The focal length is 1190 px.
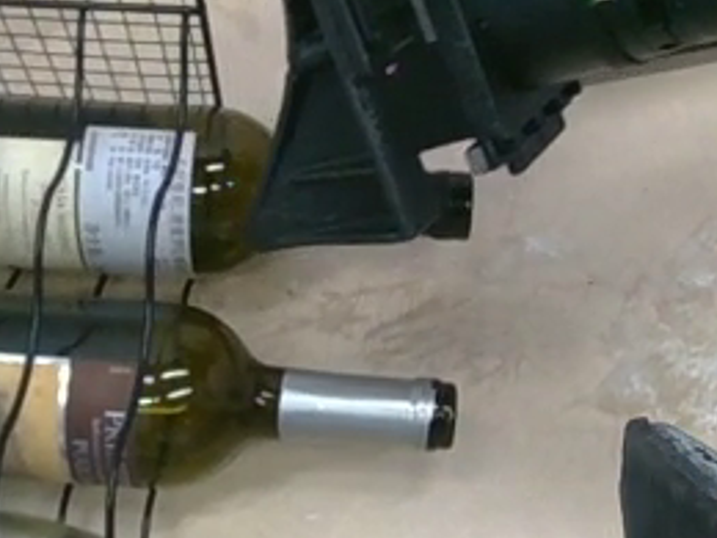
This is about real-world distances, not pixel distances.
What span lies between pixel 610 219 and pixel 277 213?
222mm

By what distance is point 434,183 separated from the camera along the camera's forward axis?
378 mm

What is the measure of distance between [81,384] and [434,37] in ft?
0.617

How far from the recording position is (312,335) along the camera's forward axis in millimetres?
542

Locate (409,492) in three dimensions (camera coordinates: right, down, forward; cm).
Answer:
(2.1, 9.6, 51.3)

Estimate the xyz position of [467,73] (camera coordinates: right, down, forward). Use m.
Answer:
(0.033, -0.060, 0.362)

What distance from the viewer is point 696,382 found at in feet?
1.761

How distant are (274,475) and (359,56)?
0.740 ft

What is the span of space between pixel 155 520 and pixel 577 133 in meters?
0.274

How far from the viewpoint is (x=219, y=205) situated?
48.3cm

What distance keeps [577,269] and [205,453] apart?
202 mm

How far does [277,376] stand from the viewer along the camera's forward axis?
469mm

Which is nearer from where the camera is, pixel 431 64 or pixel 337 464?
pixel 431 64

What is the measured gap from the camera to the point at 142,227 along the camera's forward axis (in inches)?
18.86

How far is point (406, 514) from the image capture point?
1.670 feet

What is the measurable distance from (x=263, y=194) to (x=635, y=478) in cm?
27.4

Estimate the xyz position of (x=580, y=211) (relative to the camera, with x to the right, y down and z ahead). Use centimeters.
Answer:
(10.6, -2.8, 57.1)

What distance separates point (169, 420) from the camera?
0.451 m

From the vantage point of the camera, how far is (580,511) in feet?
1.678
